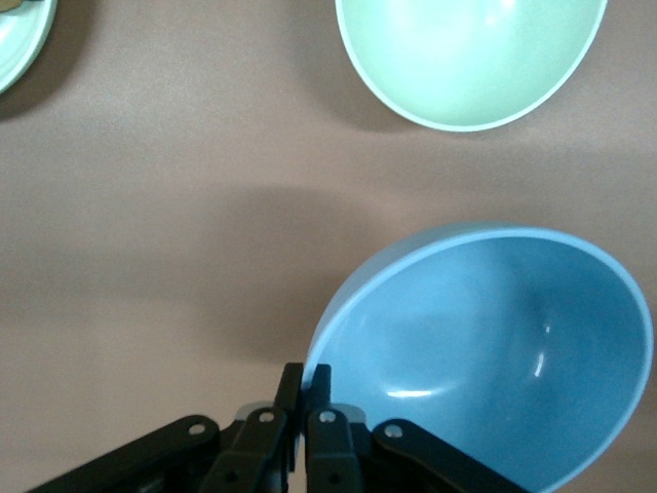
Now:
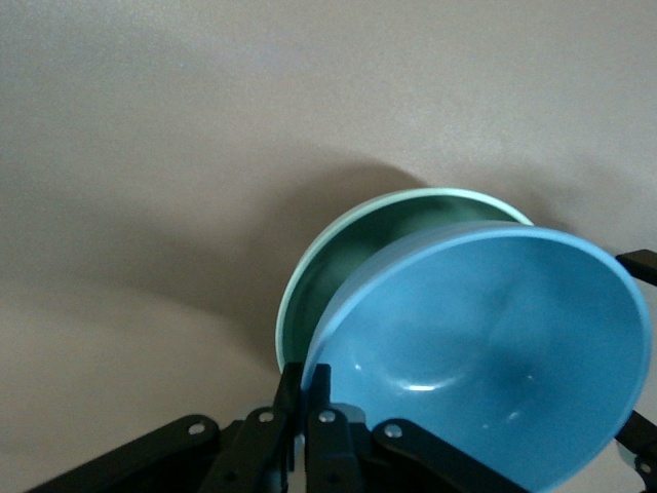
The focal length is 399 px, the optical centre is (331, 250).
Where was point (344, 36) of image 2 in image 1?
out of view
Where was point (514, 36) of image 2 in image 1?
out of view
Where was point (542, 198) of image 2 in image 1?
out of view
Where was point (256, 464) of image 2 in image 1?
on the gripper
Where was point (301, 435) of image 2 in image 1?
on the gripper
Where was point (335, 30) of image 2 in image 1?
out of view
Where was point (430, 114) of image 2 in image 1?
out of view
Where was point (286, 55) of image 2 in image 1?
out of view
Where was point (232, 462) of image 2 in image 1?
on the gripper
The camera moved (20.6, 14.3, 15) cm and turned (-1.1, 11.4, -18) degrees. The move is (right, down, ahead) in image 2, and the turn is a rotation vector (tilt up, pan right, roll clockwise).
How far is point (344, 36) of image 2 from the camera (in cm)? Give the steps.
Same point in image 1: out of view, so can't triangulate
Depth by eye ≈ 18.3 cm
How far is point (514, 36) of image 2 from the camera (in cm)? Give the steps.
Same point in image 1: out of view, so can't triangulate
Depth by eye ≈ 19.1 cm
